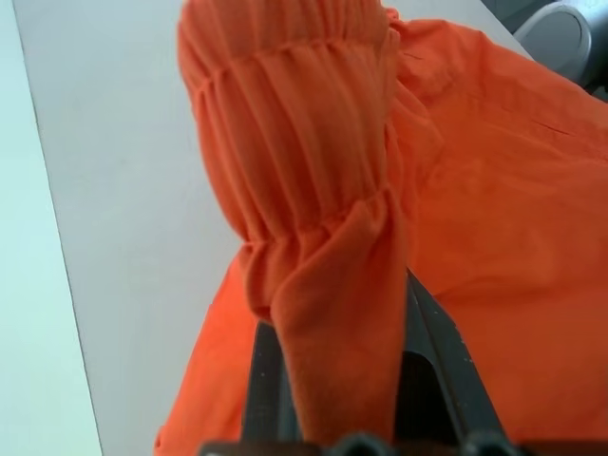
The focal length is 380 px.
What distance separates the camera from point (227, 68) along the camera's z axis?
0.063 metres

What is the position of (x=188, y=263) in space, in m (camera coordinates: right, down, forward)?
(-0.081, 0.026, 0.259)

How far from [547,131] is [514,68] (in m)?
0.037

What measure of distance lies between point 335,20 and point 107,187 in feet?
0.976

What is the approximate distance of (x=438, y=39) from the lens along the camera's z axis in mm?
195

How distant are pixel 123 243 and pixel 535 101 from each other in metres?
0.286

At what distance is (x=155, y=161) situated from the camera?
0.984ft

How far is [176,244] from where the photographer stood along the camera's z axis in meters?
0.269

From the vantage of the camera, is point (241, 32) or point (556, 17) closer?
point (241, 32)

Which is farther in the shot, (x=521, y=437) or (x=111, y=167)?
(x=111, y=167)

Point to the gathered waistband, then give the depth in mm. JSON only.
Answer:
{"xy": [313, 181], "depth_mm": 63}

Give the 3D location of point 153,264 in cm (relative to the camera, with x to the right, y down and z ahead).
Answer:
(-11.1, 2.8, 27.1)

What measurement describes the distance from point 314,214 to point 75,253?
0.976 ft

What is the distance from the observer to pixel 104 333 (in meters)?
0.263

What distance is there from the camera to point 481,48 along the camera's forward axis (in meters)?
0.196

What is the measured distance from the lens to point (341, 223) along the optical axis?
0.210 feet

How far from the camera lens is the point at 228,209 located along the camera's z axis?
6.8 centimetres
